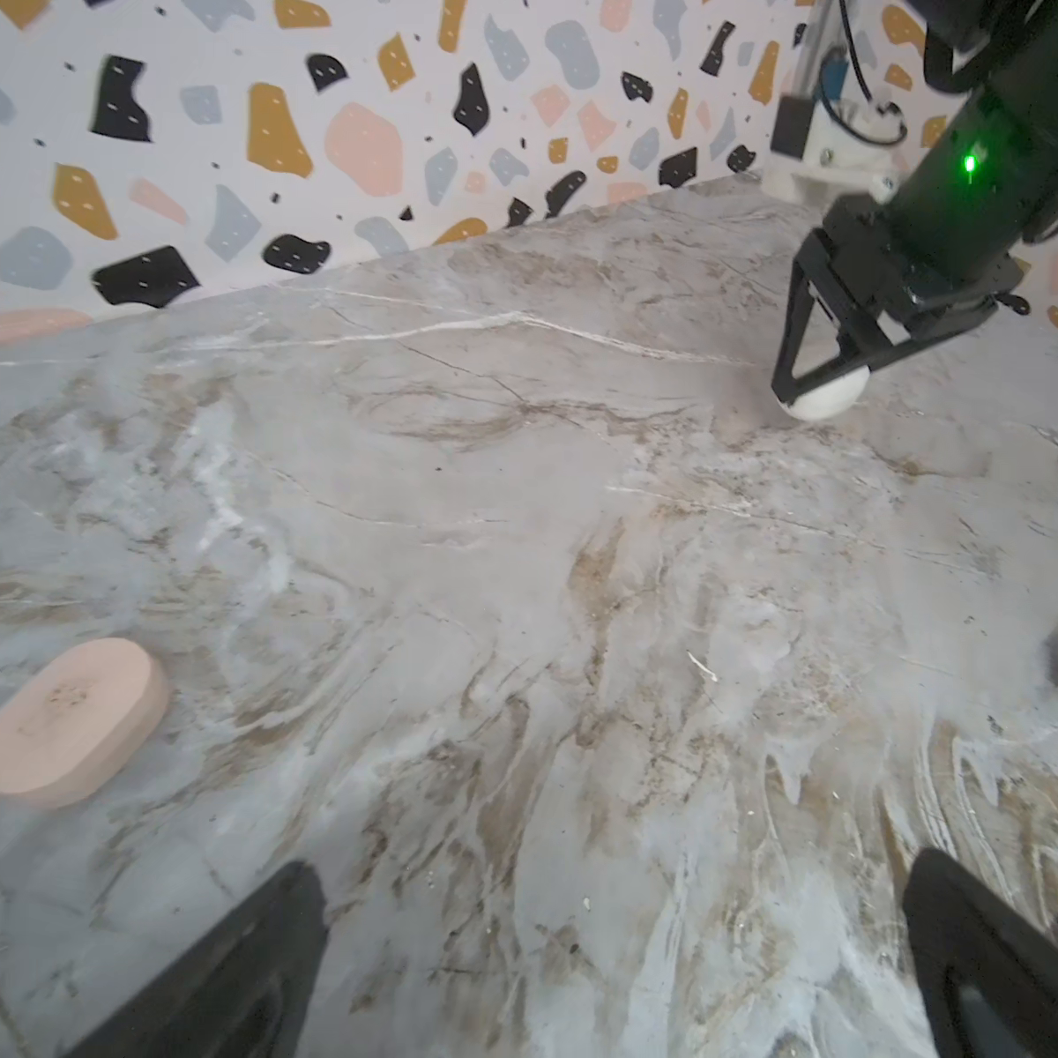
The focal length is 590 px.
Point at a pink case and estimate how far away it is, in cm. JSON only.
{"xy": [69, 719], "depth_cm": 21.3}
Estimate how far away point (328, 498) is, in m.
0.321
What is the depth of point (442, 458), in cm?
34.8
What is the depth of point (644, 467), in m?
0.365
